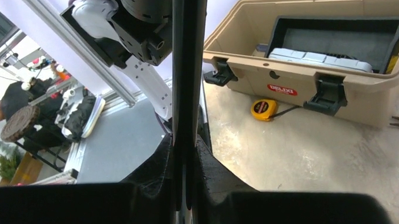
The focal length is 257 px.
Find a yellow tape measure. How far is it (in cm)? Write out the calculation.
Location: (265, 109)
Opposite edges: (250, 109), (276, 110)
Span in the image = sqrt((276 - 250)^2 + (110 - 109)^2) = 26 px
Real span: about 6.6 cm
Depth = focal length * real span / span in the image = 257 * 6.6 / 26 = 65.2 cm
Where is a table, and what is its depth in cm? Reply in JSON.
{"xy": [316, 163], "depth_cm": 53.3}
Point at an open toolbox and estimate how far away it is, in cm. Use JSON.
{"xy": [298, 78], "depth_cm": 48.6}
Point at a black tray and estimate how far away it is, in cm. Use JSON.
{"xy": [340, 36], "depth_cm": 60.4}
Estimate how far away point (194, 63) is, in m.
0.087
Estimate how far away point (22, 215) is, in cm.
3.2
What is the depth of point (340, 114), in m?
0.544
